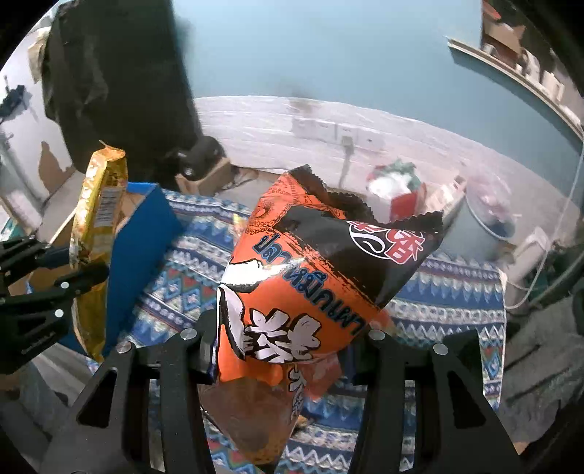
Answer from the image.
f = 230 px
Distance of the spot at pixel column 173, row 232 relative to the spot at pixel column 246, row 218 (centimetres)? Number only.
14.7
Range to the spot at pixel column 332, row 396 (centimetres)? Number only.
23.5
Could you estimate how far the spot at pixel column 142, row 141 is from the camera (centimetres)? Number only.
73.9
What's the distance to the spot at pixel column 165, row 312 from the camera position (centimetres)? Number only.
30.0
Where along the depth axis is the spot at pixel column 381, row 172, counting from the camera (centimetres)? Number only.
67.1
What's the range from the camera to the spot at pixel column 246, row 218 (centimetres)? Number only.
40.1
